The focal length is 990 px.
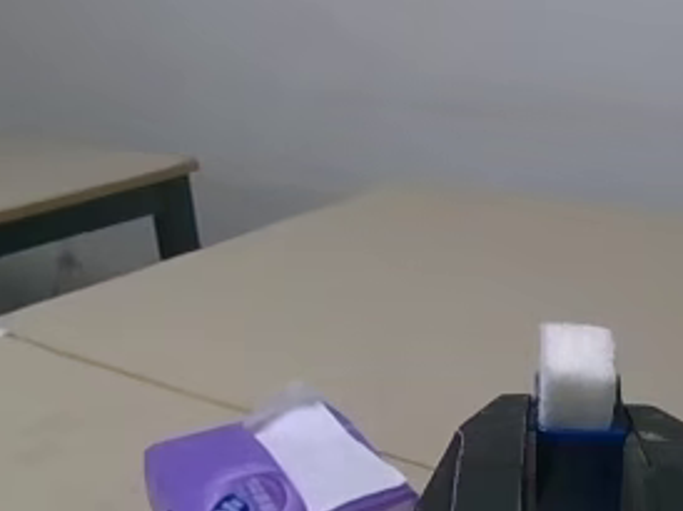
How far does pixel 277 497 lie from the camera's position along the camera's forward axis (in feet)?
1.37

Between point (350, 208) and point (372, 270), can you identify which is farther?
point (350, 208)

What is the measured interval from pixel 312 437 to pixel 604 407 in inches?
14.26

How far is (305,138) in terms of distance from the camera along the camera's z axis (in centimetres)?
182.5

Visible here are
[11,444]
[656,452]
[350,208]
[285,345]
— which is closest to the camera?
[656,452]

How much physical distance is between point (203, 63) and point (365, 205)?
0.85 meters

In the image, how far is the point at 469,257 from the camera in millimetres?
957

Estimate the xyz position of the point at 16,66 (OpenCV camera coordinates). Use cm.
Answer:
(-72.4, -42.2, 237.9)

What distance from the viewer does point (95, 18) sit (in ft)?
7.00

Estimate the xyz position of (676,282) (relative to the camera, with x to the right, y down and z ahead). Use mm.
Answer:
(288, 22, 820)

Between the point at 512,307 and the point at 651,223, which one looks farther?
the point at 651,223

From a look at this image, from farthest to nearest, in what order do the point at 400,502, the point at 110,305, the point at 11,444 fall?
the point at 110,305 → the point at 11,444 → the point at 400,502

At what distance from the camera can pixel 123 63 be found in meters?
2.12

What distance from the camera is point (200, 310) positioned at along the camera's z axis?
0.88 meters

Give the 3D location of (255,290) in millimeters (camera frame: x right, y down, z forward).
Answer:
(-76, 33, 923)

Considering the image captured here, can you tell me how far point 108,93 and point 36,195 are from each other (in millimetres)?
809

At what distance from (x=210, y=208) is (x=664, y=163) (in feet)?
3.37

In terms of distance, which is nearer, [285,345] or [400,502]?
[400,502]

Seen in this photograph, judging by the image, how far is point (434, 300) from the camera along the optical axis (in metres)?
0.84

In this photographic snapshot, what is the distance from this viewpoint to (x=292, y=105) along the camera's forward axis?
1.83m

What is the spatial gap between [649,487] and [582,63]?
4.430ft

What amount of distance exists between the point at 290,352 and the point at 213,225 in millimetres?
1354

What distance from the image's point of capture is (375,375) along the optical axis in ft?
2.30
